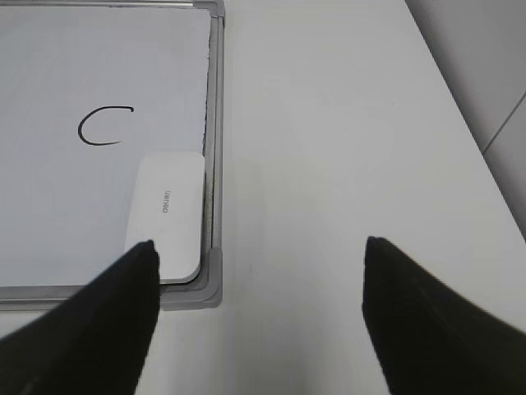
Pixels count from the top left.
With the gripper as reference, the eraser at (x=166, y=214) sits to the left.
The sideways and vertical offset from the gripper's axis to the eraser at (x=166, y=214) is 8.0 cm left and 10.0 cm down.
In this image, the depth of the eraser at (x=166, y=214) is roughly 35.7 cm.
